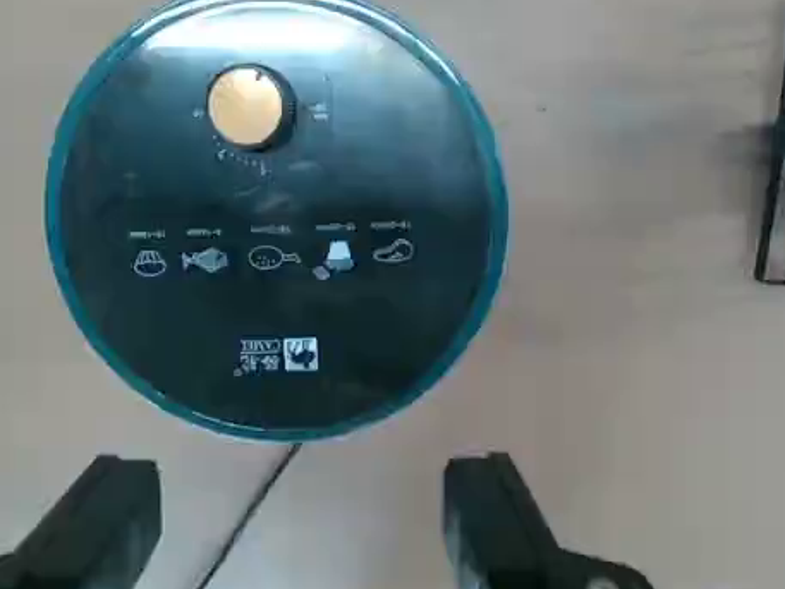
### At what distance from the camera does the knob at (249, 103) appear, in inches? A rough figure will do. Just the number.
10

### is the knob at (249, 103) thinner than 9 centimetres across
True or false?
True.

